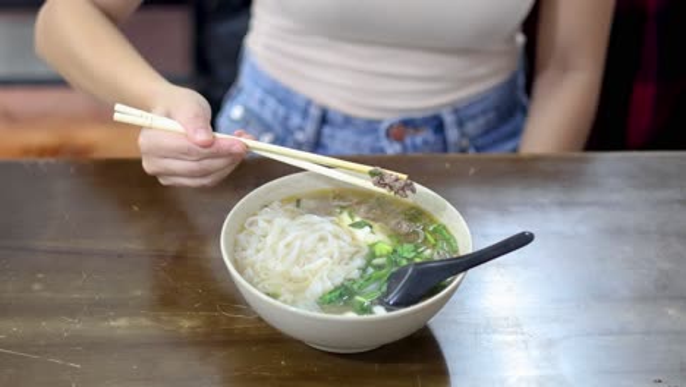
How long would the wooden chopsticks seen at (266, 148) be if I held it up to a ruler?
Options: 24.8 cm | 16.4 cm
24.8 cm
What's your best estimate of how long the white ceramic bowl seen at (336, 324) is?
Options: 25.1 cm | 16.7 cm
16.7 cm
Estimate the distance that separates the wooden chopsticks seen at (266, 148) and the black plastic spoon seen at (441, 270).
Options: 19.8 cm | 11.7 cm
19.8 cm
